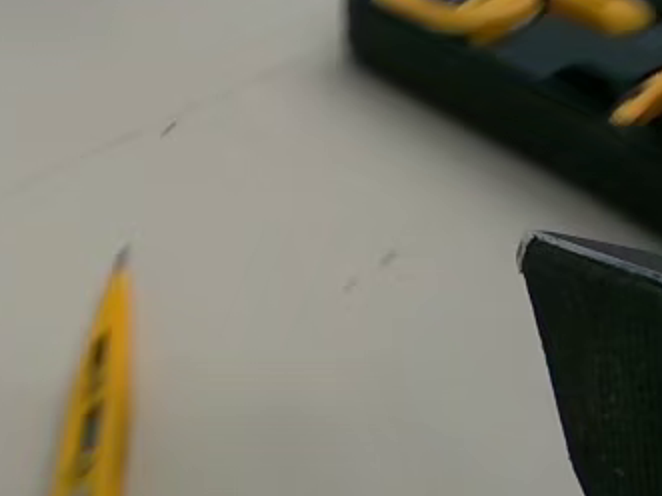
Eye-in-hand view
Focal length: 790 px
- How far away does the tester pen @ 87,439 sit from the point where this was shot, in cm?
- That's 21.2 cm.
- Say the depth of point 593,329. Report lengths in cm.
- 8.7 cm from the camera.
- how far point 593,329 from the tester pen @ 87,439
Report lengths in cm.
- It comes to 16.4 cm.
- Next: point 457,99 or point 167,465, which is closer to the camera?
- Point 167,465 sits closer.
